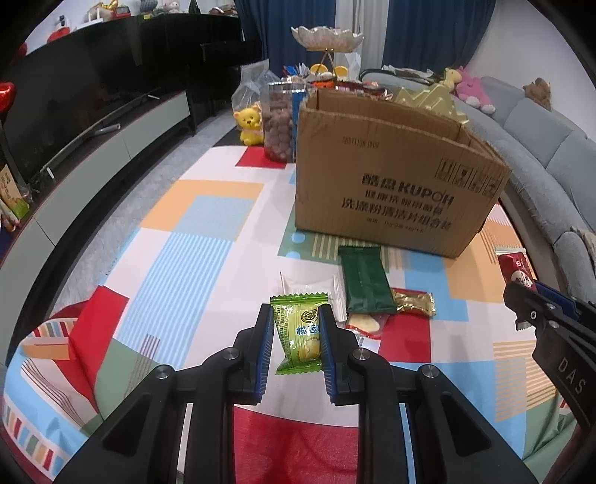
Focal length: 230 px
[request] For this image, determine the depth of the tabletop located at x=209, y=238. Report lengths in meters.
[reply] I'd say 0.286 meters.
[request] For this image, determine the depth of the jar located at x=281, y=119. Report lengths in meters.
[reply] I'd say 0.337 meters.
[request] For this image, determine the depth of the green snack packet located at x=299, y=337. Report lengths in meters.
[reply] I'd say 0.112 meters.
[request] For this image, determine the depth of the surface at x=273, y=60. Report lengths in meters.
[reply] I'd say 1.809 meters.
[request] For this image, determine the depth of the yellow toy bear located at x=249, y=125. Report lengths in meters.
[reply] I'd say 0.419 meters.
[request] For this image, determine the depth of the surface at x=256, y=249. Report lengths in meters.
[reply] I'd say 0.276 meters.
